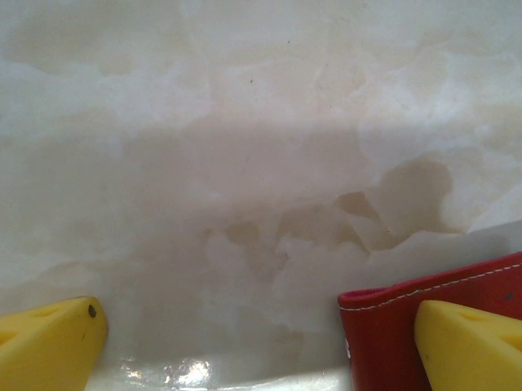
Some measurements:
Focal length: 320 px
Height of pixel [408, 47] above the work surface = 0 millimeters
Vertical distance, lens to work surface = 97 millimeters
